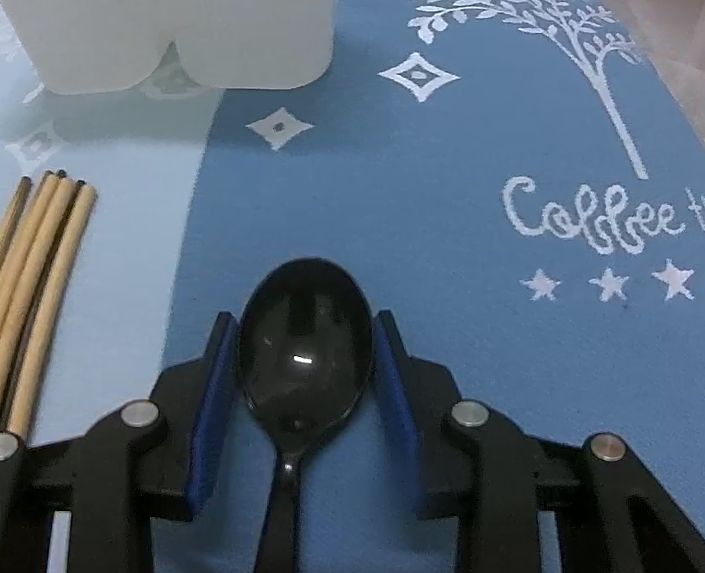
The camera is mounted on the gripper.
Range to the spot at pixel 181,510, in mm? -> approximately 66 millimetres
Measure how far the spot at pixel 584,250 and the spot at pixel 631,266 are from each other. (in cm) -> approximately 2.0 centimetres
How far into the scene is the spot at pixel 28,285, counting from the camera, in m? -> approximately 0.123 metres
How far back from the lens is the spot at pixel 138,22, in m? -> approximately 0.154 metres
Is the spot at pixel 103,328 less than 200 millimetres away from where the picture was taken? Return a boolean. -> true
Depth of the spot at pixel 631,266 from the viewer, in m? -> approximately 0.144 metres
